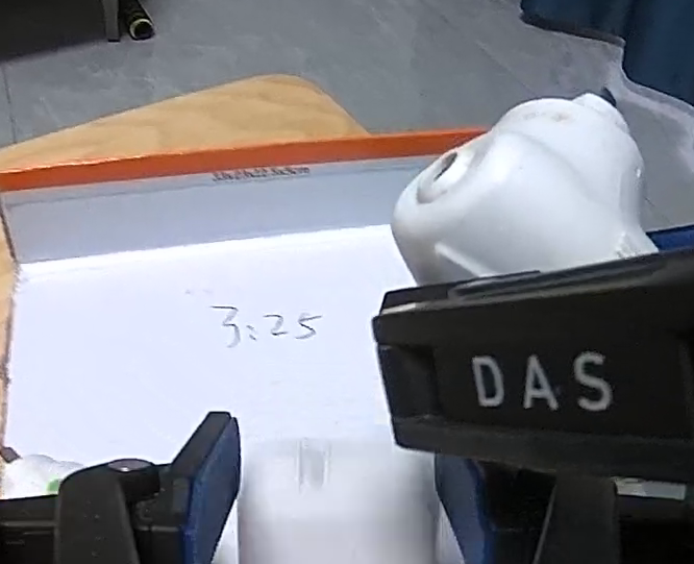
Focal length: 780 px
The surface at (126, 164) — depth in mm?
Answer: 293 mm or so.
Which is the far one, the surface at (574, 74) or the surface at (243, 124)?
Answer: The surface at (574, 74) is more distant.
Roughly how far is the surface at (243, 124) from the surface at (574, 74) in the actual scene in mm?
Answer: Approximately 955 mm.
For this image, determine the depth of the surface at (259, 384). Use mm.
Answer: Approximately 273 mm.
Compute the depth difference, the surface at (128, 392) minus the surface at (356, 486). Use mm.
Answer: It's 142 mm deeper.
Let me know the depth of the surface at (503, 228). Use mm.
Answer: About 141 mm from the camera.
